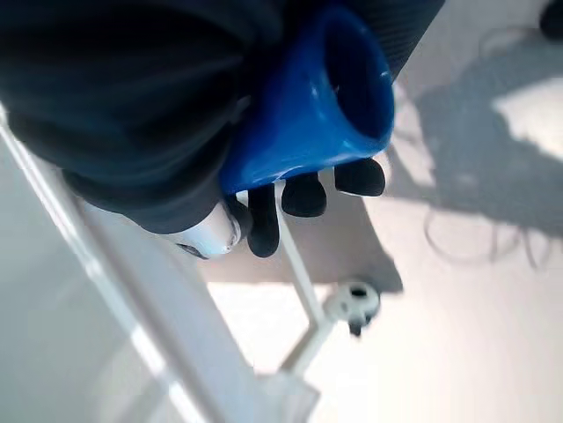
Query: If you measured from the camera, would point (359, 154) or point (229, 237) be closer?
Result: Point (359, 154)
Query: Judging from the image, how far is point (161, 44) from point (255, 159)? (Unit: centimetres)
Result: 4.1 cm
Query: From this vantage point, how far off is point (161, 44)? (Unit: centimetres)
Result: 4.3 cm
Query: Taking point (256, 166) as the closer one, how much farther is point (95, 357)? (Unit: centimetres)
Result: 8.5 cm
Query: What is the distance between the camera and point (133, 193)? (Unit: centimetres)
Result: 6.1 cm
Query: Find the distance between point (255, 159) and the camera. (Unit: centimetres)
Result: 8.1 cm
